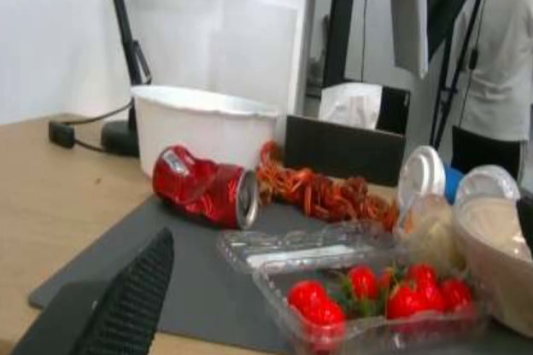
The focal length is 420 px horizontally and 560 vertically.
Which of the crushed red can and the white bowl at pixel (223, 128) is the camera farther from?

The white bowl

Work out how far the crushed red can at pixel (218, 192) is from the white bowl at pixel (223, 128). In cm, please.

10.4 cm

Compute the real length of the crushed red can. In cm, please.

12.8 cm

